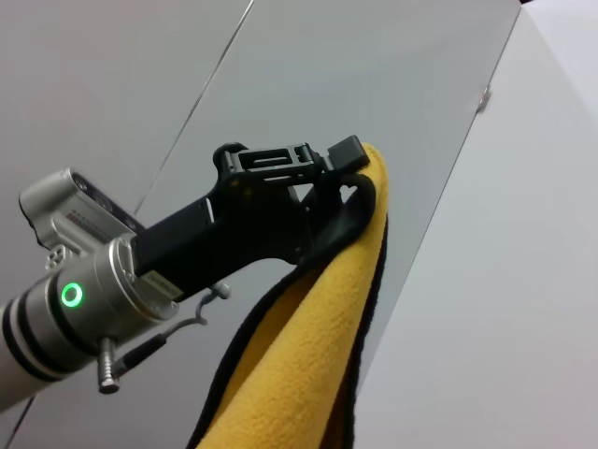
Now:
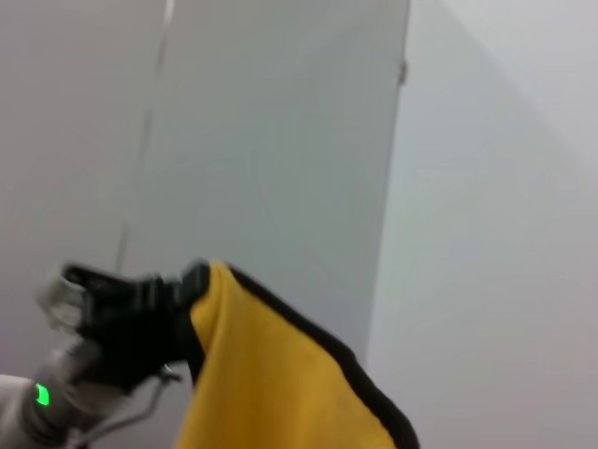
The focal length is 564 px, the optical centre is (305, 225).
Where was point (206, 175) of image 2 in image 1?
[263, 146]
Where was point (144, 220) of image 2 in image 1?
[186, 171]
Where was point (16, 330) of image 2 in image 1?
[19, 243]
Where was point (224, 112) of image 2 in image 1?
[300, 89]
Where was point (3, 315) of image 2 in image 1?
[10, 222]
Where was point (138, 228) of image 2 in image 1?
[178, 178]
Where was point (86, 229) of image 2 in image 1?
[125, 161]
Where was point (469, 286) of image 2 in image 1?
[509, 345]
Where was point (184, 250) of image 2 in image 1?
hidden
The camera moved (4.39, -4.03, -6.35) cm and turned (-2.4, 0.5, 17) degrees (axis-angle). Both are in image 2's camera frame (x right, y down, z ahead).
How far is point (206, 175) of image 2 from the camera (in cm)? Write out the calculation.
Match in image 1: (263, 146)
Lens distortion: small
Corrected for the turn = (263, 146) rotated by (2.4, -0.5, -17) degrees = (233, 139)
Parallax in y = 139 - 175 = -36 px
Pixels from centre = 139 - 225 = -86 px
Depth = (focal length * move down - pixels from centre * move ahead) / parallax = (564 * (-4.03) - (-86) * (-6.35)) / (-36) = (-2272.92 - 546.1) / (-36) = -2819.02 / (-36) = 78.3 cm
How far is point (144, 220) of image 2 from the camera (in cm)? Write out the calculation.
Match in image 1: (186, 171)
Lens distortion: small
Corrected for the turn = (186, 171) rotated by (2.4, -0.5, -17) degrees = (166, 185)
Parallax in y = 185 - 220 = -35 px
Pixels from centre = 185 - 225 = -40 px
Depth = (focal length * move down - pixels from centre * move ahead) / parallax = (564 * (-4.03) - (-40) * (-6.35)) / (-35) = (-2272.92 - 254) / (-35) = -2526.92 / (-35) = 72.2 cm
